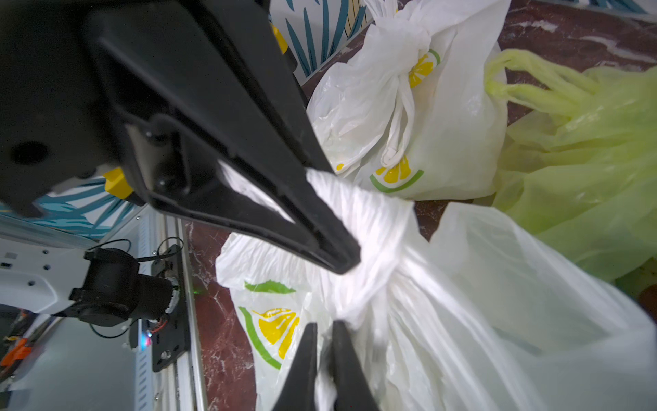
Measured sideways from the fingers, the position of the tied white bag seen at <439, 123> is 11.0 cm right.
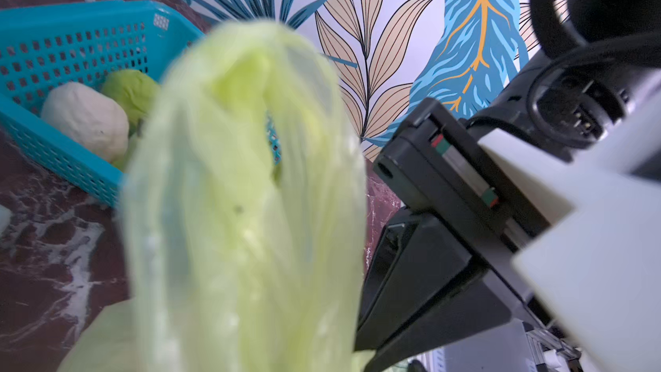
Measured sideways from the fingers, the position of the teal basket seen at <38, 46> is 29.9 cm left.
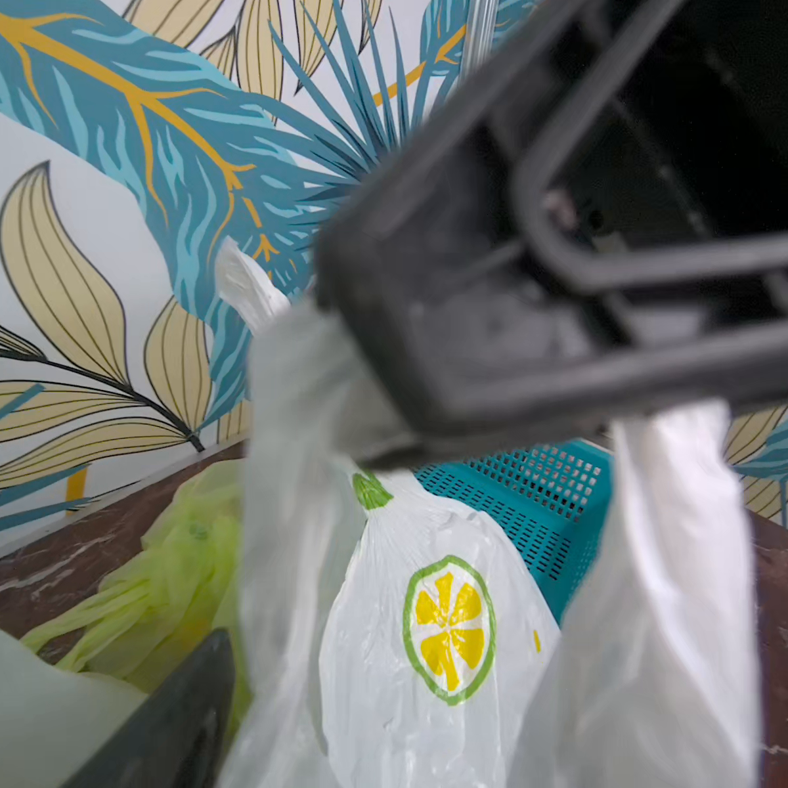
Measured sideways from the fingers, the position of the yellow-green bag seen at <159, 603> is 17.6 cm left.
